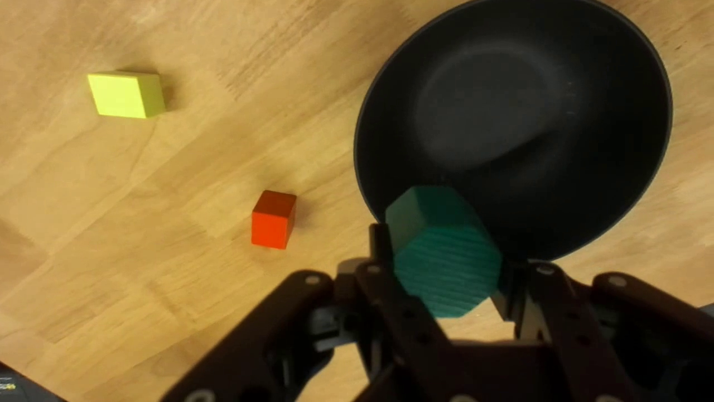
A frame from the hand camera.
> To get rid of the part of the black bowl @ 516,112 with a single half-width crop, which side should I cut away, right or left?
Right
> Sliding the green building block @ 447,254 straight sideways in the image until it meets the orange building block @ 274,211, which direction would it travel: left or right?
Left
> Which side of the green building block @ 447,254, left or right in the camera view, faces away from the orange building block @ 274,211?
Right
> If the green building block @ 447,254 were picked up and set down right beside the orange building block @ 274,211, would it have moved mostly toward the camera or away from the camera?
Away from the camera
